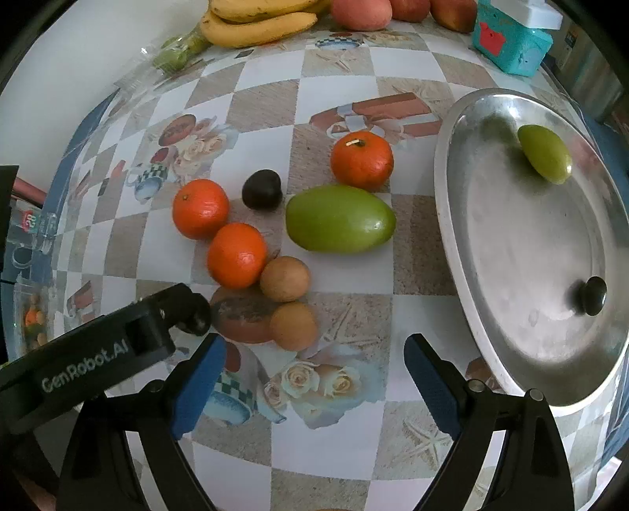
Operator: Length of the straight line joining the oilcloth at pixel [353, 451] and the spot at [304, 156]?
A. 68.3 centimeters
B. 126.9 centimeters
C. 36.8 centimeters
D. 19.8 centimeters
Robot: D
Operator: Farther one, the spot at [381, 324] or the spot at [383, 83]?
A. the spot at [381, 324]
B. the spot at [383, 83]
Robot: B
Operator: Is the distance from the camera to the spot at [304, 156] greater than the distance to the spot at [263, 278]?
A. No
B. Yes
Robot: B
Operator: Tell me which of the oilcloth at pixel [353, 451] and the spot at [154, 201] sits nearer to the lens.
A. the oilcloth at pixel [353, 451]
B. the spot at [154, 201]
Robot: A
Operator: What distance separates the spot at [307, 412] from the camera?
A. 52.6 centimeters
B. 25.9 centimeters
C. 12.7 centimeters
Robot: C
